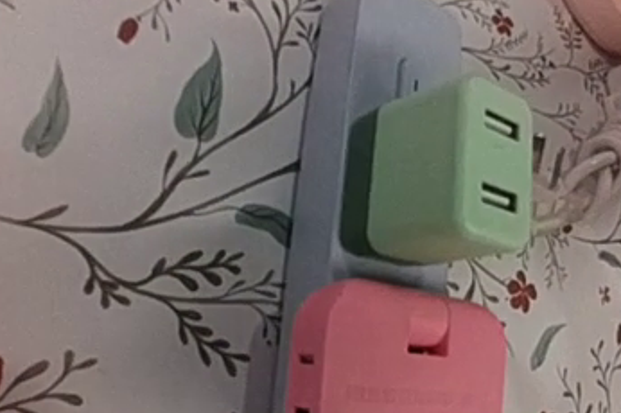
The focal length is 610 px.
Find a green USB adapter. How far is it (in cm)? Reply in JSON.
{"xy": [444, 167], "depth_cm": 13.5}
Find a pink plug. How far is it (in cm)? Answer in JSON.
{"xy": [393, 395], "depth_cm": 15.0}
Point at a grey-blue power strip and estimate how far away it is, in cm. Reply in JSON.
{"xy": [352, 61], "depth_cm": 17.0}
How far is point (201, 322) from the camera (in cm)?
16.5
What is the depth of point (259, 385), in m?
0.175
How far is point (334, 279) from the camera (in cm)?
16.0
